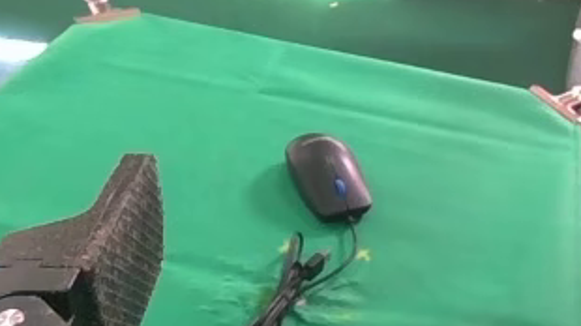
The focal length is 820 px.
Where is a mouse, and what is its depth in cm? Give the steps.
Position in the image: (325, 171)
Endpoints: (300, 192), (358, 163)
Size in pixels = √((358 - 300)² + (192 - 163)²) = 65 px
Physical size ≈ 5.7 cm
Depth = focal length · physical size / size in pixels = 820 · 5.7 / 65 = 71.9 cm
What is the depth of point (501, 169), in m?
0.780
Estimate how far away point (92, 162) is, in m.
0.737
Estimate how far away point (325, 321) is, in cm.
60.1
